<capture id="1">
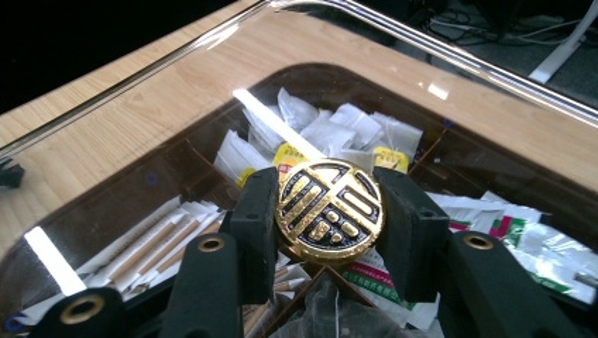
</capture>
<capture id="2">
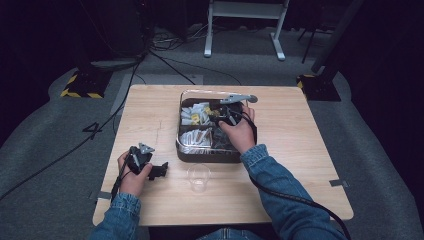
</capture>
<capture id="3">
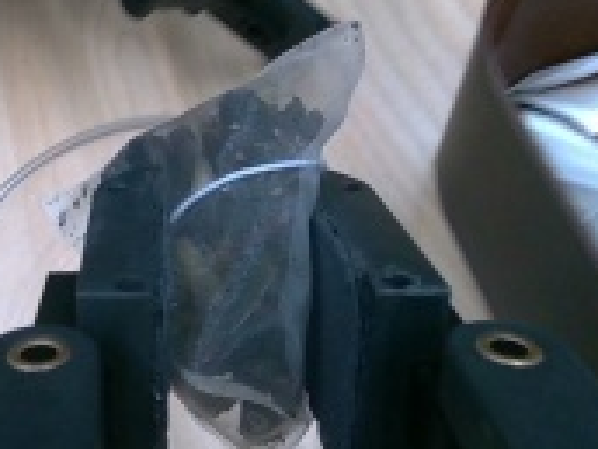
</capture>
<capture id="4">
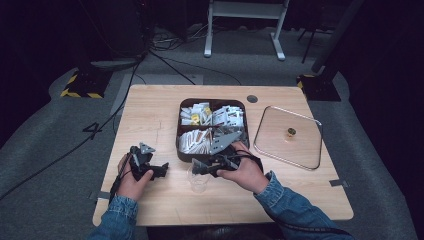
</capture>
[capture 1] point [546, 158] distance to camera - 10.2 inches
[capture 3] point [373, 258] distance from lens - 3.3 inches
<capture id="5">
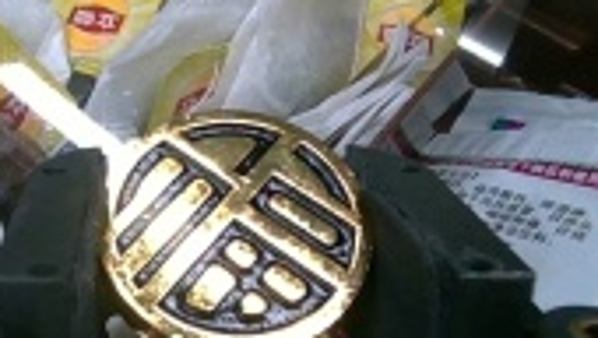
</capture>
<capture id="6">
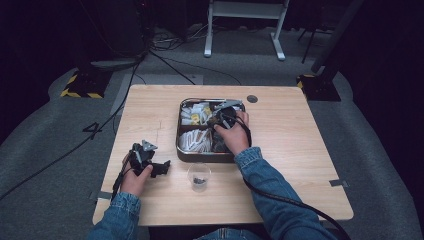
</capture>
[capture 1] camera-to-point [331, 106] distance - 10.0 inches
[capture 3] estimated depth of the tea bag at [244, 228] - 3.7 inches
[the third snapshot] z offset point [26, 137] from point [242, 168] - 5.8 inches
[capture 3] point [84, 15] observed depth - 10.5 inches
